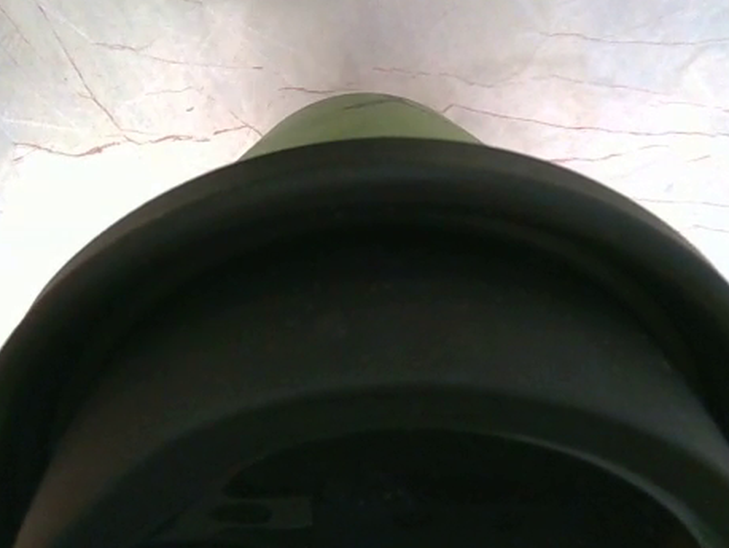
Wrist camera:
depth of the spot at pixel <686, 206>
20.3 cm.
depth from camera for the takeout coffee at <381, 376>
4.5 cm.
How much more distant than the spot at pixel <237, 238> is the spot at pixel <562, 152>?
13.8 cm.
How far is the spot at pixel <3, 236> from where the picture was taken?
19.5 cm.
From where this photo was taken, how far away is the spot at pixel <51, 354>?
5.9 cm.
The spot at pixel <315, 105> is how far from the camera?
17.6 cm.
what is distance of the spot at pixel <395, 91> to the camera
18.4 cm.
